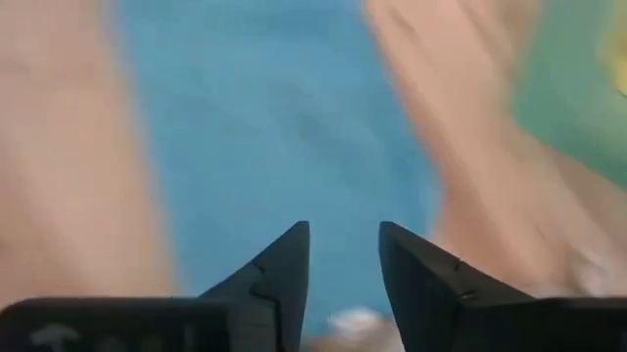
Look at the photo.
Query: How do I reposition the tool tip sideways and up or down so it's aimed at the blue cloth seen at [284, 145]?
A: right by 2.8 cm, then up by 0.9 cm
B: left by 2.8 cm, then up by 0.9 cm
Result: B
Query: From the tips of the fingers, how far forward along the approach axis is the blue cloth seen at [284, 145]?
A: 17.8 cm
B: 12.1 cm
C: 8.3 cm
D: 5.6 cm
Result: C
